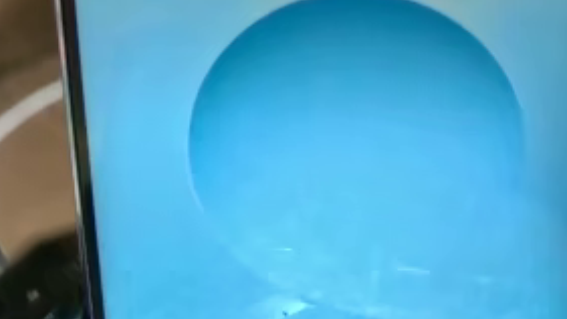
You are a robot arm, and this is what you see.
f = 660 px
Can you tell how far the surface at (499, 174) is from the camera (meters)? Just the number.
0.077
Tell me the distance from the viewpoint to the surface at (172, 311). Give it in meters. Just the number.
0.090
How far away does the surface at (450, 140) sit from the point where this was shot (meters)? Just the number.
0.076
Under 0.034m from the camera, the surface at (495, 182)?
no
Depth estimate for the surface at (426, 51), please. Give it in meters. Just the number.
0.072
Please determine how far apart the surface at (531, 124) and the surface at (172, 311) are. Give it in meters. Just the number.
0.052
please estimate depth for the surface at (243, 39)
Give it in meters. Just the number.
0.074
